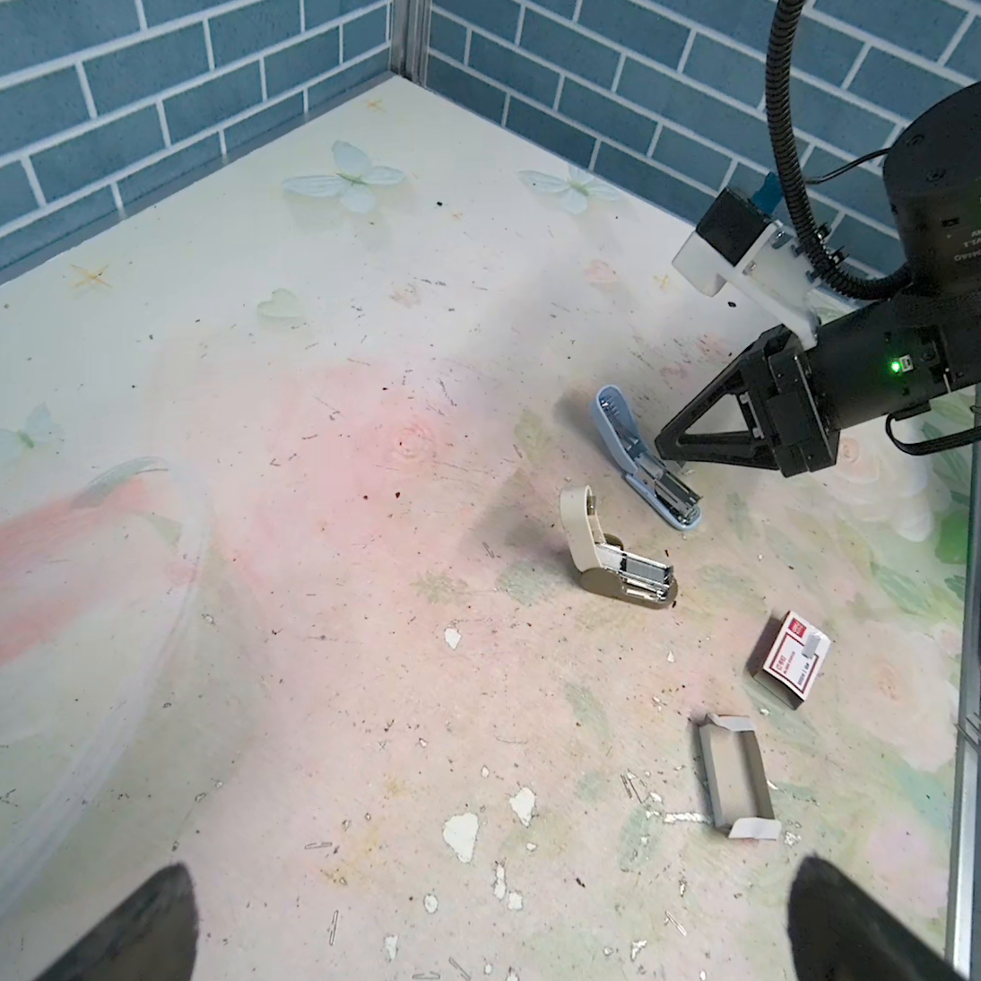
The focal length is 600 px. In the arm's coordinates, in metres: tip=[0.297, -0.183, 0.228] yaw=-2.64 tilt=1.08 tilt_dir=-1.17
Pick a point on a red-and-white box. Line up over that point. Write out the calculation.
Red-and-white box: at (801, 644)
Going straight down, the gripper lands at: (398, 954)
Gap right in the picture ≈ 0.243 m
Gap up in the picture ≈ 0.153 m
Picture right, in the arm's axes = (cos(yaw), sin(yaw)) = (cos(-2.64), sin(-2.64)) = (-0.877, -0.481)
Picture up, in the arm's axes = (-sin(yaw), cos(yaw)) = (0.481, -0.877)
Move = gap right * picture right + gap up * picture up = 0.243 * (-0.877, -0.481) + 0.153 * (0.481, -0.877) = (-0.140, -0.251) m
Target = tip + move = (0.297, -0.183) + (-0.140, -0.251) = (0.157, -0.434) m
Length of the move = sqrt((-0.140)^2 + (-0.251)^2) = 0.287 m
Lined up before the move (within 0.02 m)? 0.287 >= 0.02, so no
